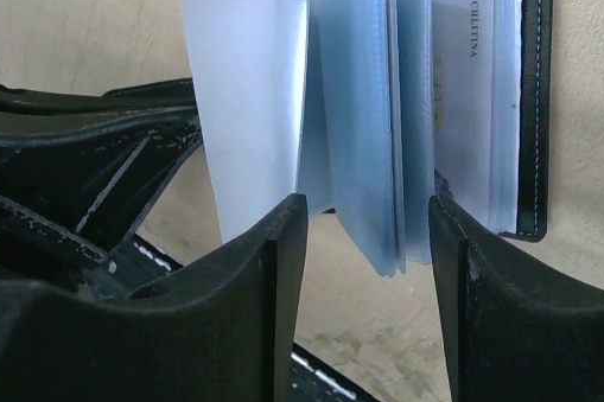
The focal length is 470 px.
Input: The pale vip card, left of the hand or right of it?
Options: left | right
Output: right
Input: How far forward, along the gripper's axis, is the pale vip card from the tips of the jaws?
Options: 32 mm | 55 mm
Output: 55 mm
